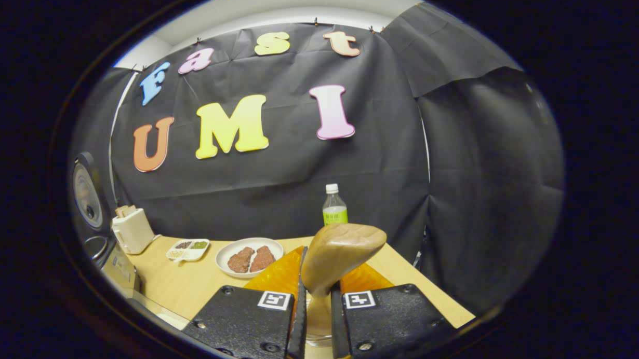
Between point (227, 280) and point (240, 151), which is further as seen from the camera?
point (240, 151)

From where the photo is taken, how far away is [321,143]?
673mm

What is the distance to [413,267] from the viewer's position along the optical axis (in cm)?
28.2

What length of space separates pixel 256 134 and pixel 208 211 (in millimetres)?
442

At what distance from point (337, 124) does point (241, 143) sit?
0.423 meters

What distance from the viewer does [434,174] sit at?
0.672 metres

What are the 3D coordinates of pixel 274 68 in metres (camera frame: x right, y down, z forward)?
(-0.226, -0.648, 0.644)

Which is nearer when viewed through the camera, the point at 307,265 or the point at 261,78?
the point at 307,265

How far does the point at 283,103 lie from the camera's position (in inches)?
26.32

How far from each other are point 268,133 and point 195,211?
1.693ft

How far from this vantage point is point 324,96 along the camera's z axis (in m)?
0.671

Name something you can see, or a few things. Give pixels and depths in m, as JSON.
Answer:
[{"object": "wooden spoon", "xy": [341, 251], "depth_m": 0.068}]

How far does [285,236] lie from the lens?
67.7 cm

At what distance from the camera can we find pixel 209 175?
0.606 m

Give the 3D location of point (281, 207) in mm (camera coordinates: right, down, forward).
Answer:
(-158, 131, 672)

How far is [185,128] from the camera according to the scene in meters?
0.544

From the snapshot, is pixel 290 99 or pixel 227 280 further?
pixel 290 99

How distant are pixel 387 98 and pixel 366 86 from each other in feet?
0.397
